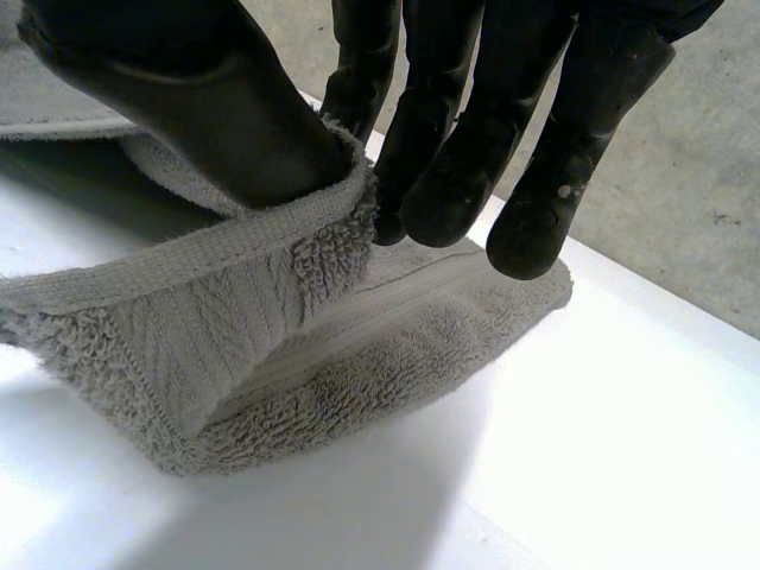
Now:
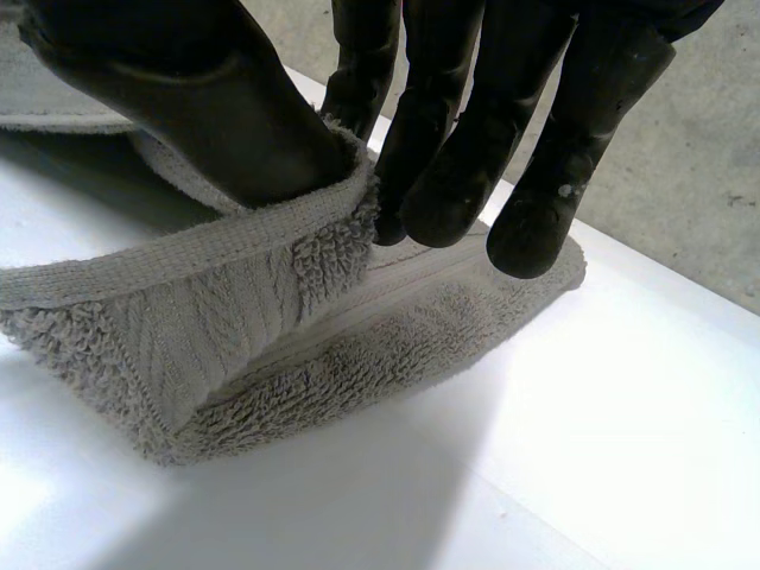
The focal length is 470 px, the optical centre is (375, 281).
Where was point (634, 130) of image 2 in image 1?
[622, 148]
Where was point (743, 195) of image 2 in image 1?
[728, 214]
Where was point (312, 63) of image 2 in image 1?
[307, 78]
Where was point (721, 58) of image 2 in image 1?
[705, 81]
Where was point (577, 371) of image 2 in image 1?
[561, 392]
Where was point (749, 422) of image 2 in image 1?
[730, 442]
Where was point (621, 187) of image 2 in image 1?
[610, 204]
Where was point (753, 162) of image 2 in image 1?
[737, 181]
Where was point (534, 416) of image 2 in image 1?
[517, 439]
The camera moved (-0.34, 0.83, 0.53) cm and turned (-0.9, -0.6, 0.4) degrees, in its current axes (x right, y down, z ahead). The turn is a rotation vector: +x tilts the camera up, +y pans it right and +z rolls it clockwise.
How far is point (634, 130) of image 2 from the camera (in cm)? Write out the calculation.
Match in image 1: (622, 148)
Lens distortion: small
Without the rotation = (622, 148) rotated by (0.9, 0.6, -0.4) degrees = (629, 137)
Parallax in y = 137 - 130 = 7 px, too small to triangulate
Depth by eye ≈ 57.6 cm
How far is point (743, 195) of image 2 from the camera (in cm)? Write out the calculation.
Match in image 1: (728, 214)
Lens distortion: small
Without the rotation = (728, 214) rotated by (0.9, 0.6, -0.4) degrees = (736, 203)
Parallax in y = 203 - 195 = 8 px, too small to triangulate
Depth by eye ≈ 54.3 cm
